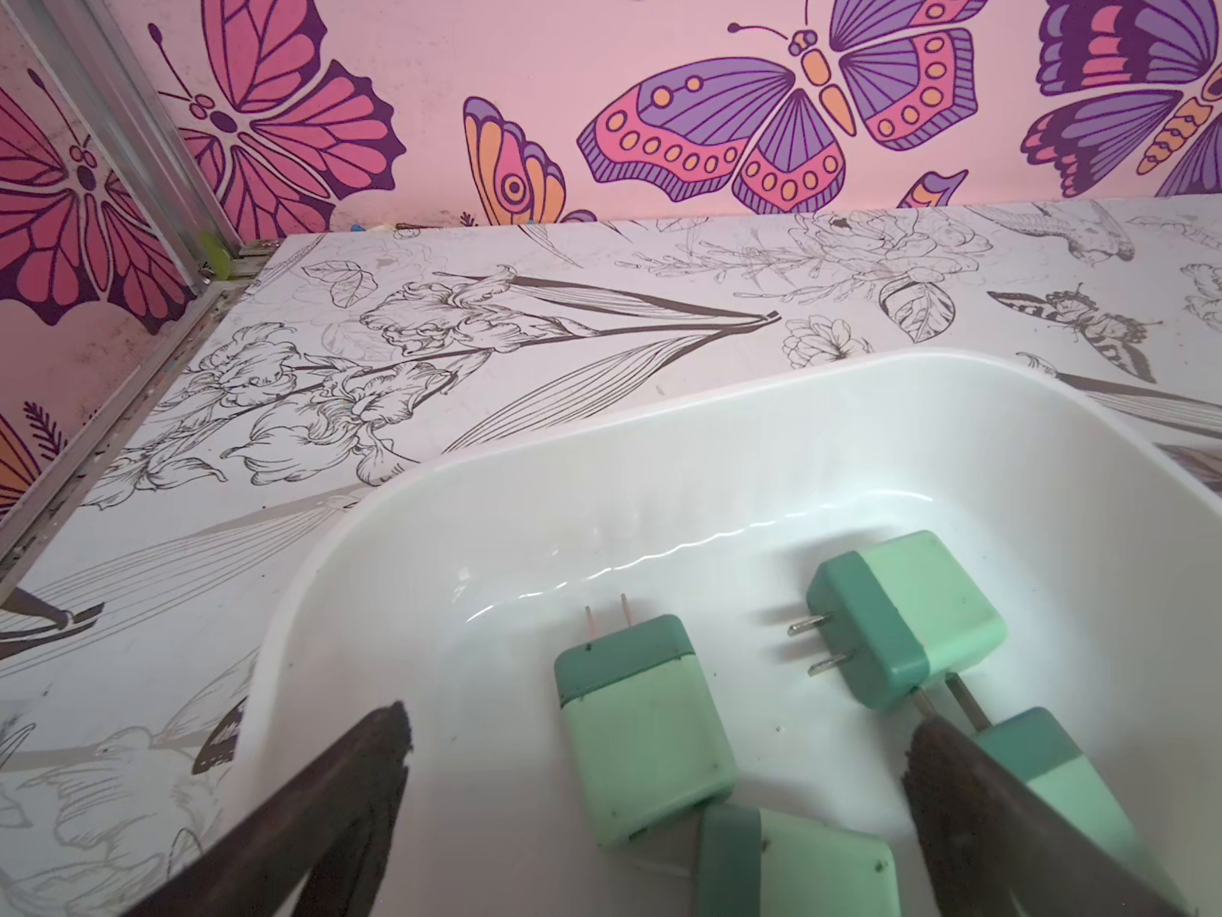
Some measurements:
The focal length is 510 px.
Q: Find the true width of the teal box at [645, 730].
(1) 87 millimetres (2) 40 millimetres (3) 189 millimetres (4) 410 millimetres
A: 2
